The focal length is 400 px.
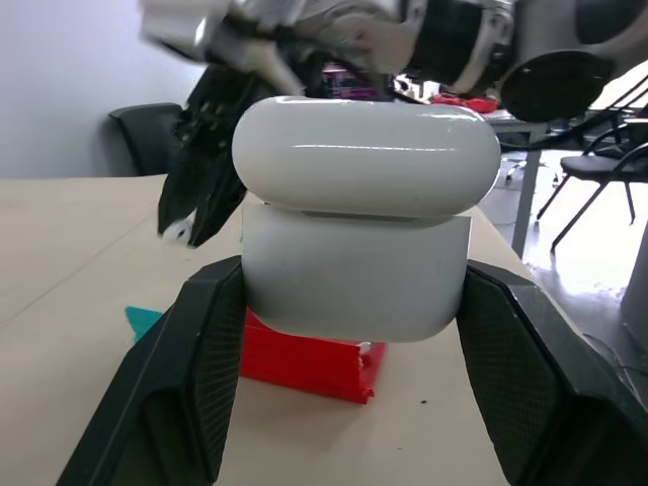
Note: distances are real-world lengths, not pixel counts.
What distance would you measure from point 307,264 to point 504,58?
0.240 meters

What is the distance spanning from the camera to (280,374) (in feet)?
0.724

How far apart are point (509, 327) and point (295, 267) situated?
0.141 feet

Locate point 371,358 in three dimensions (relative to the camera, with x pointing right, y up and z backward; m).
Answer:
(0.028, -0.066, -0.233)

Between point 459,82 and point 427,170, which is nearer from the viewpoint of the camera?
point 427,170

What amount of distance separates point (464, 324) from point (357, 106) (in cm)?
5.3

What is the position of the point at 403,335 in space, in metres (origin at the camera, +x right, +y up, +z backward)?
(0.018, -0.020, -0.087)

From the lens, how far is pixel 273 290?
0.088m

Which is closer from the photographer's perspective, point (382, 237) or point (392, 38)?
point (382, 237)

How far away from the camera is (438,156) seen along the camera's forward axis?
0.248 ft

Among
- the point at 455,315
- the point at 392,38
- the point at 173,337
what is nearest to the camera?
the point at 173,337

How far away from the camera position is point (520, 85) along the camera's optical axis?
260mm

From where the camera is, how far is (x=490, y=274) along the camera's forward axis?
8.3 centimetres

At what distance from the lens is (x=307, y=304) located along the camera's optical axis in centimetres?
8.7

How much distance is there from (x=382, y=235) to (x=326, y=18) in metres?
0.180

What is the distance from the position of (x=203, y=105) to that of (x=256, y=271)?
0.464 ft

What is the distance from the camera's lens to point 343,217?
8.4 cm

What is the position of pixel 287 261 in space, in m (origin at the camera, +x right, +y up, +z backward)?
(-0.008, -0.004, -0.086)

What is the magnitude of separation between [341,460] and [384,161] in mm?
151

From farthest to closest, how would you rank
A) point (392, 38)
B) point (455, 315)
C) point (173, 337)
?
point (392, 38) > point (455, 315) > point (173, 337)

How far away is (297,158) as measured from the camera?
3.05 inches

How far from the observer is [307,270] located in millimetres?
85

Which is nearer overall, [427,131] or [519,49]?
[427,131]
